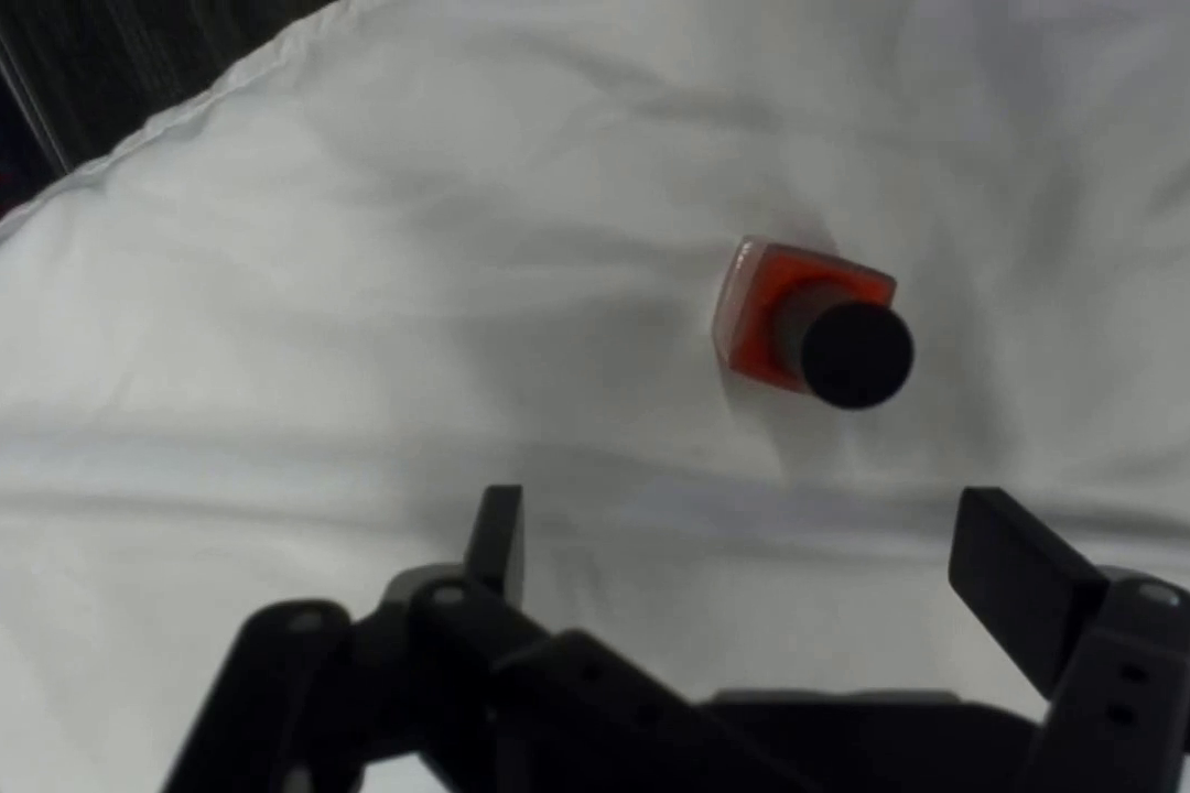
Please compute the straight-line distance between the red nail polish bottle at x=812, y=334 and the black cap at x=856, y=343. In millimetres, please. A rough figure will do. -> approx. 7 mm
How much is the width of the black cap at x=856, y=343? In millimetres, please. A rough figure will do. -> approx. 17 mm
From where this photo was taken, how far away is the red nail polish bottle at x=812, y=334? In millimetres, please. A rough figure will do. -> approx. 125 mm
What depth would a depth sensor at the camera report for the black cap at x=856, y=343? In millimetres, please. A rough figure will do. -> approx. 123 mm
